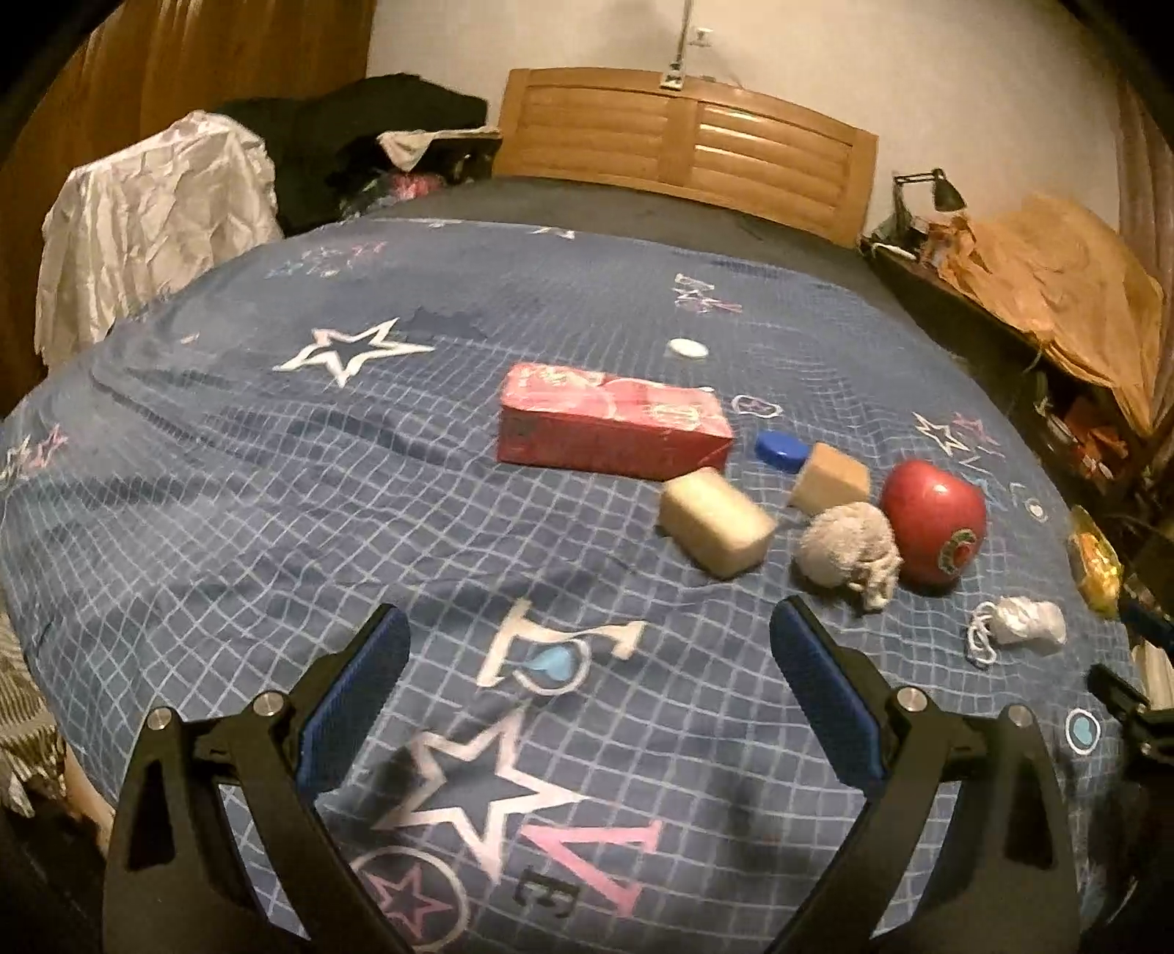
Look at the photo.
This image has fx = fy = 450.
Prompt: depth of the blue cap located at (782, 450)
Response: 28.4 centimeters

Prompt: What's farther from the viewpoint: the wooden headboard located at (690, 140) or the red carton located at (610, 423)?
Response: The wooden headboard

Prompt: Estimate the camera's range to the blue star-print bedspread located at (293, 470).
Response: 22.7 centimeters

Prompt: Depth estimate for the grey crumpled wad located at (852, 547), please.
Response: 18.9 centimeters

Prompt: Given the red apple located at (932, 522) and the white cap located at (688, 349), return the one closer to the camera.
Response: The red apple

